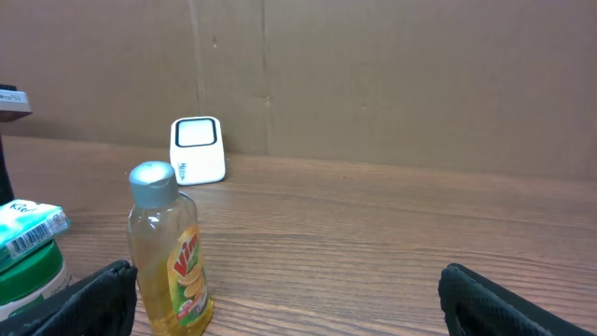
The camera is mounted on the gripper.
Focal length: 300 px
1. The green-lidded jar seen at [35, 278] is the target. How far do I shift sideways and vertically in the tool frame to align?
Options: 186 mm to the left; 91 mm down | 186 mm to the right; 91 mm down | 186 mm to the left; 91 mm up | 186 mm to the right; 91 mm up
186 mm to the left; 91 mm down
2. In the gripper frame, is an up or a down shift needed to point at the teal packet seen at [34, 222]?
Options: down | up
down
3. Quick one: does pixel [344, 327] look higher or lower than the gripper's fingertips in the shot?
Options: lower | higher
lower
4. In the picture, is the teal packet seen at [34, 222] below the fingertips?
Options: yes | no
no
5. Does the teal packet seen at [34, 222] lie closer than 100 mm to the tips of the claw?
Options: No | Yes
No
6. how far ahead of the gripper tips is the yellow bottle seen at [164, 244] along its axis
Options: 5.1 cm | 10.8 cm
10.8 cm
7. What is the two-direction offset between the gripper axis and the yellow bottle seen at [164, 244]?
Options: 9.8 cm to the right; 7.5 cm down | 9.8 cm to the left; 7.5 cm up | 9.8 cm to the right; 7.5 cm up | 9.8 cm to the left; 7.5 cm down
9.8 cm to the left; 7.5 cm down
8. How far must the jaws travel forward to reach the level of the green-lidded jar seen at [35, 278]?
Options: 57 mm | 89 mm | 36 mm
89 mm
